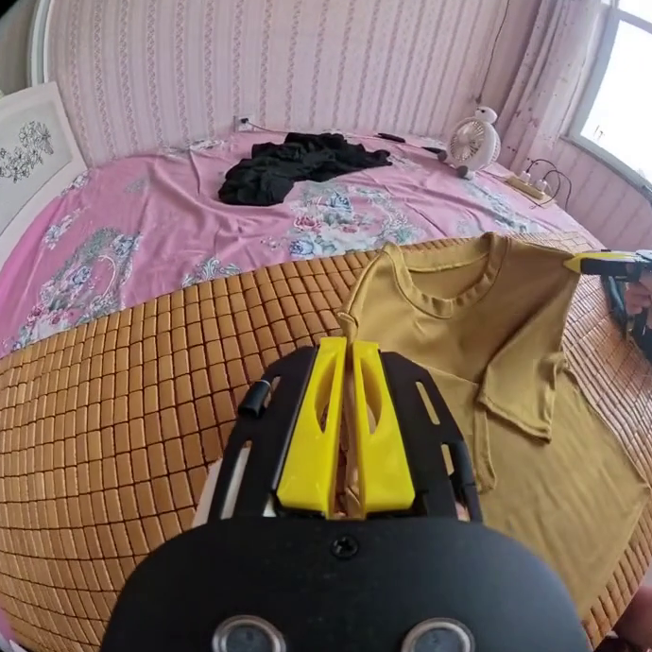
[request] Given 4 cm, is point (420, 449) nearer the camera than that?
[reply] no
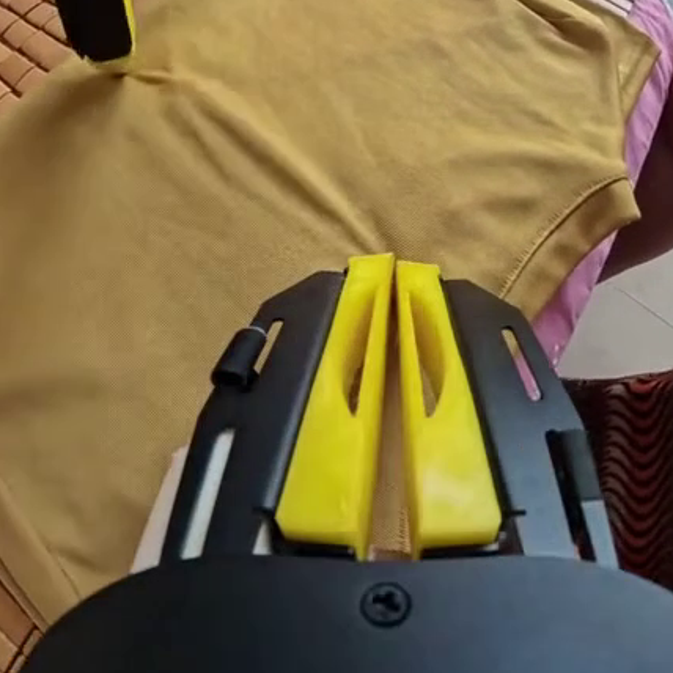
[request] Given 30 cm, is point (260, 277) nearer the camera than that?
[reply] yes
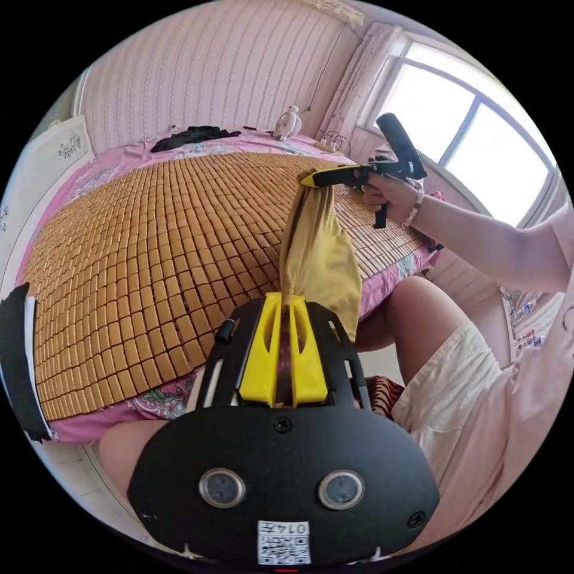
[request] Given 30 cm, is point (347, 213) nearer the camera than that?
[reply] no
